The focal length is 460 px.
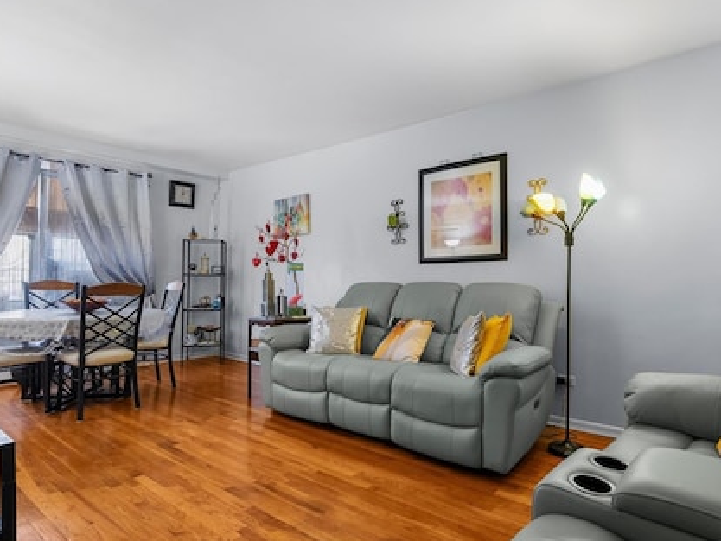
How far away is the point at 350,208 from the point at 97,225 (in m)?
2.81

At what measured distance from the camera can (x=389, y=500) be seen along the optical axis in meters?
2.12

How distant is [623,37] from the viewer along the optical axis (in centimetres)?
256

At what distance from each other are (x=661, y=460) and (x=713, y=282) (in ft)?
6.90

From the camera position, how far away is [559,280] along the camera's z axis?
3187 mm

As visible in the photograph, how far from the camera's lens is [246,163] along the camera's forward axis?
587 centimetres

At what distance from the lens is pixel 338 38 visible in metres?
2.77

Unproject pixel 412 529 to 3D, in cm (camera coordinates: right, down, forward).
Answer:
(23, 110, 186)

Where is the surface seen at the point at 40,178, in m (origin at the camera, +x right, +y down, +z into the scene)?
(-3.22, -0.92, 5.05)

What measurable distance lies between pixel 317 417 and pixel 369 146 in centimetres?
265

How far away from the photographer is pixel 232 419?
347cm

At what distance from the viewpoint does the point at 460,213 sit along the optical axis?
3.73m

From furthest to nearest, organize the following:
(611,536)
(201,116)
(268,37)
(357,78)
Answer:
(201,116)
(357,78)
(268,37)
(611,536)

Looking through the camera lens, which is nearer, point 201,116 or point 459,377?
point 459,377

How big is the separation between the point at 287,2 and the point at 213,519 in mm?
2509

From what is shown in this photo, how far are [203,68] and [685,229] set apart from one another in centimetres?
329

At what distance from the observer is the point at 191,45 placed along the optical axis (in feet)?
9.67

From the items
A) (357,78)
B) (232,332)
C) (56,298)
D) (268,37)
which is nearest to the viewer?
(268,37)

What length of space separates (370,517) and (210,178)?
531 cm

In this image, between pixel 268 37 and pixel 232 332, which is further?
pixel 232 332

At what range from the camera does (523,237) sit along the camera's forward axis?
3.39 m

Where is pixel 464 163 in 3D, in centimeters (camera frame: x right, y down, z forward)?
(87, -87, 373)

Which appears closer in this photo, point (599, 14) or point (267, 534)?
point (267, 534)
